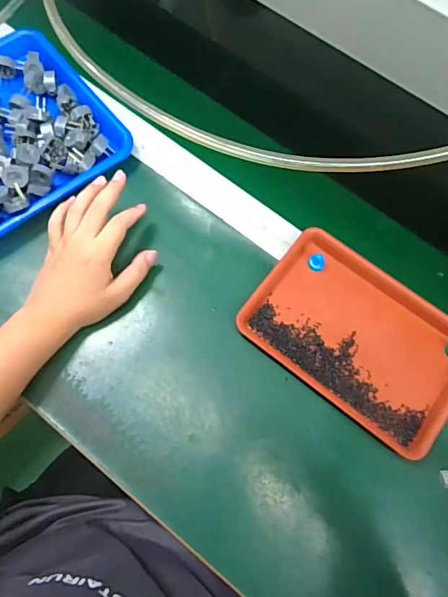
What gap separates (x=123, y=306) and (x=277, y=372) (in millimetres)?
189

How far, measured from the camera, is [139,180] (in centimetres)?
55.0

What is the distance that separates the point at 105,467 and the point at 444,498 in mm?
337

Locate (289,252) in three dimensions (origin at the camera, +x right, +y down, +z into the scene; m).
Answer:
(0.077, -0.054, 0.521)

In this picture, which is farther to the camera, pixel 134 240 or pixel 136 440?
pixel 134 240

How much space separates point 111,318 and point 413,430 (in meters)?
0.35

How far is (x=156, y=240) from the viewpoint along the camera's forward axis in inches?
21.17

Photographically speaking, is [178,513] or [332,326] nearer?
[178,513]

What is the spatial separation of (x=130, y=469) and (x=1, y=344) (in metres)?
0.18

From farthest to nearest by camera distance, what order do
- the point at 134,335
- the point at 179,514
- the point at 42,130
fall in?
the point at 42,130 → the point at 134,335 → the point at 179,514

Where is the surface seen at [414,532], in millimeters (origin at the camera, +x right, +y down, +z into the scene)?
(191, 235, 453)

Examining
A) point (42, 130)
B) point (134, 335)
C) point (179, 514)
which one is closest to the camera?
point (179, 514)

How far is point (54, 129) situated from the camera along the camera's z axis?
54.7 centimetres

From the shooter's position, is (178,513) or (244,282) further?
(244,282)

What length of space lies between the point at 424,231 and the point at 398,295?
481mm

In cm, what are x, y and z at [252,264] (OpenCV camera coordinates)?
(3.3, -4.0, 52.0)

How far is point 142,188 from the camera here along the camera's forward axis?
55.0cm

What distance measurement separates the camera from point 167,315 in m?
0.51

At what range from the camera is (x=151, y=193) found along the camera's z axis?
0.55 metres

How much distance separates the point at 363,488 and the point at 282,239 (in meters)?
0.28

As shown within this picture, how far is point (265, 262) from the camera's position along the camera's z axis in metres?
0.52

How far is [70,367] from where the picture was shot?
0.48 m

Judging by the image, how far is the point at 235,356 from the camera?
49.7 cm
